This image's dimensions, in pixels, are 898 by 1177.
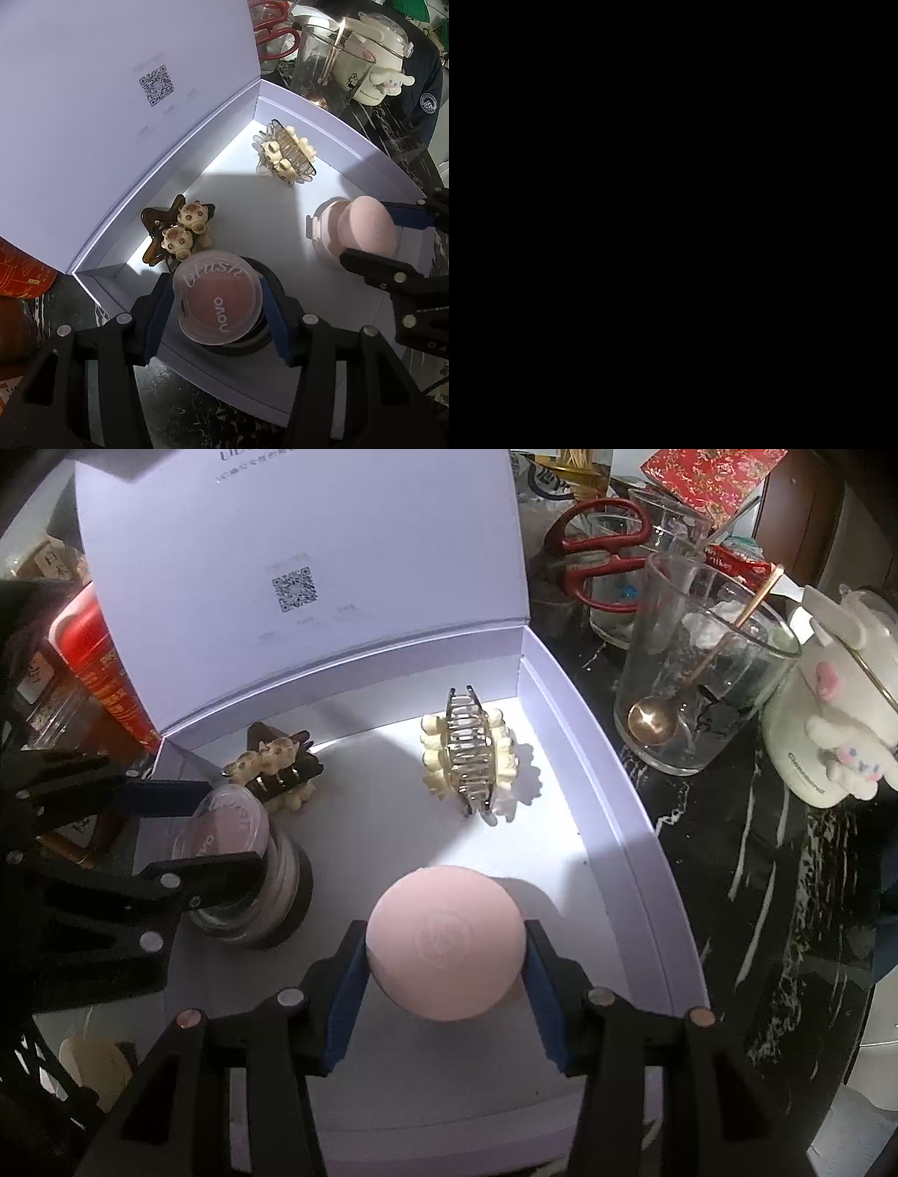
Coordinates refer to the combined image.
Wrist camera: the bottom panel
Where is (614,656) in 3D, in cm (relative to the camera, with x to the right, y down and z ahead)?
(13.1, -12.6, 24.2)

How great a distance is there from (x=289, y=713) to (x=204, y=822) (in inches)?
3.08

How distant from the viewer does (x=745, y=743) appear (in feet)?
0.650

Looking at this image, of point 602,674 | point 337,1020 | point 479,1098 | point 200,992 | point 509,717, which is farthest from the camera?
point 602,674

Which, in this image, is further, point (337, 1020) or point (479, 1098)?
point (479, 1098)

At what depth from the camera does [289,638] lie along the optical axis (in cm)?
15.2

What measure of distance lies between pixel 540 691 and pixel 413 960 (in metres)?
0.145

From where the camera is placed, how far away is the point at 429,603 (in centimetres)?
15.6

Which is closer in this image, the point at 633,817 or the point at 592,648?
the point at 633,817

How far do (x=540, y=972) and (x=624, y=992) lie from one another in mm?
81

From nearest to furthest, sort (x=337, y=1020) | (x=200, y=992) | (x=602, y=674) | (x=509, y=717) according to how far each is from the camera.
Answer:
(x=337, y=1020), (x=200, y=992), (x=509, y=717), (x=602, y=674)

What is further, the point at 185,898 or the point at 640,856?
the point at 640,856

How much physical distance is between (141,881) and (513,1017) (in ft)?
0.503

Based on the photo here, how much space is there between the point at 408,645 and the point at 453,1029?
0.185 metres

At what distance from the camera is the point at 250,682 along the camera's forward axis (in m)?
0.162

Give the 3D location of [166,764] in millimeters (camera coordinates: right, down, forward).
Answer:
(-168, -32, 162)

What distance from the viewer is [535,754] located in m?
0.197

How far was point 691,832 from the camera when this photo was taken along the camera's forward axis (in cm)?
17.2

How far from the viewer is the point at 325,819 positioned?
18.9cm

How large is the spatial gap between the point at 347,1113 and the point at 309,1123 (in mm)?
116

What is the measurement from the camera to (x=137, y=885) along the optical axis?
0.077 m

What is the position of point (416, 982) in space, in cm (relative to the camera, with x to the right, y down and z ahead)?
(-0.9, 5.0, 9.7)

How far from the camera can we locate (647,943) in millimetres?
119
